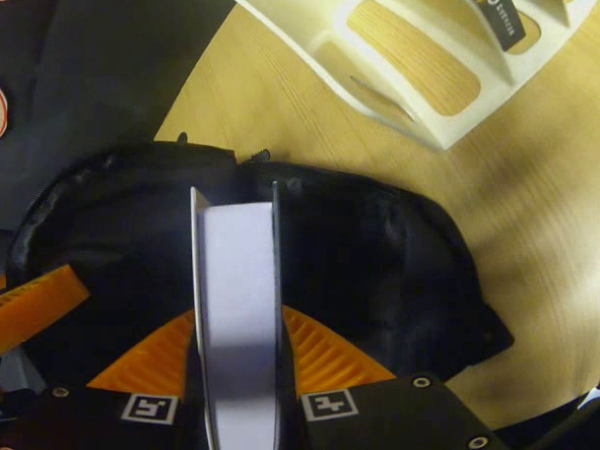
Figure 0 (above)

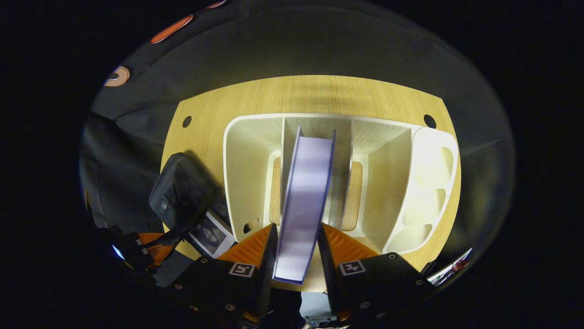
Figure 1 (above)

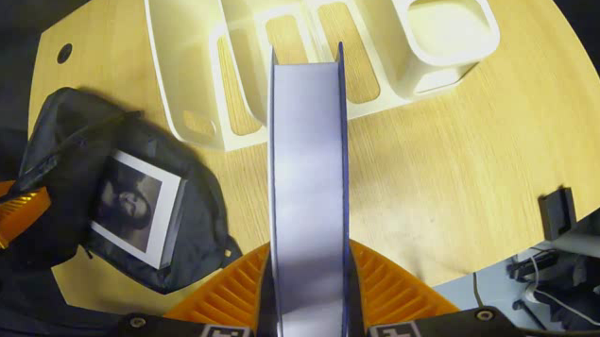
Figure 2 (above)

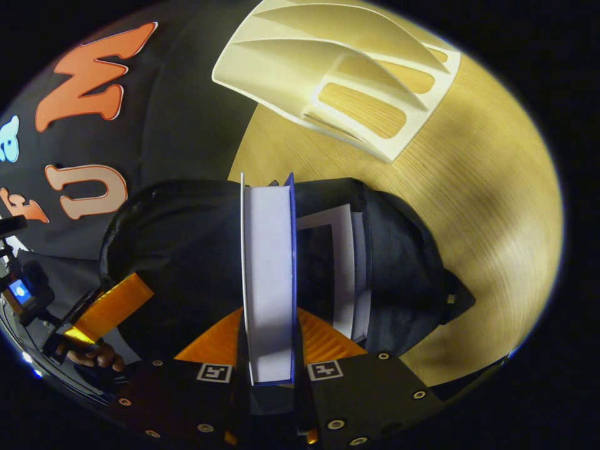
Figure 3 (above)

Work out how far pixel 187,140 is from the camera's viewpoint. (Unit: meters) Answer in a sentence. The distance between the lens and pixel 187,140 is 0.477 meters.
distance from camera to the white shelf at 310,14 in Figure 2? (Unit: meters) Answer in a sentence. Looking through the camera, the white shelf at 310,14 in Figure 2 is about 0.389 meters away.
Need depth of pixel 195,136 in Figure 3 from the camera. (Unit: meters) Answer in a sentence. From the lens, pixel 195,136 in Figure 3 is about 0.483 meters away.
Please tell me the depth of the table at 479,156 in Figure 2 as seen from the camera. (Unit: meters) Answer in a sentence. In camera coordinates, the table at 479,156 in Figure 2 has a depth of 0.346 meters.
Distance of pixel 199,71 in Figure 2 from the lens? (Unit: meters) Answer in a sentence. Looking through the camera, pixel 199,71 in Figure 2 is about 0.380 meters away.
